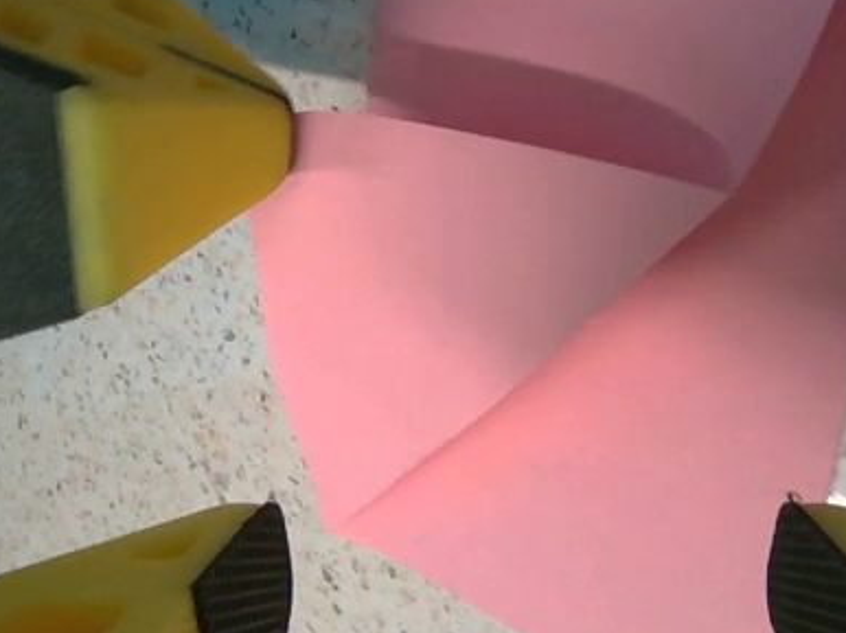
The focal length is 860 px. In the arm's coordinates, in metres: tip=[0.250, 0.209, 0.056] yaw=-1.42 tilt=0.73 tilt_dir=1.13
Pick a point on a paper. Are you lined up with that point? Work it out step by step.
Paper: at (579, 472)
Going straight down, the gripper lands at: (718, 430)
Offset right in the picture: about -0.026 m
Offset up in the picture: about -0.012 m
Picture right, in the arm's axes = (cos(yaw), sin(yaw)) = (cos(-1.42), sin(-1.42)) = (0.150, -0.989)
Picture up, in the arm's axes = (-sin(yaw), cos(yaw)) = (0.989, 0.150)
Move = offset right * picture right + offset up * picture up = -0.026 * (0.150, -0.989) + (-0.012) * (0.989, 0.150) = (-0.016, 0.024) m
Target = tip + move = (0.250, 0.209) + (-0.016, 0.024) = (0.234, 0.233) m
Distance to move = sqrt((-0.016)^2 + 0.024^2) = 0.029 m
Lined up (within 0.02 m)? 0.029 >= 0.02, so no
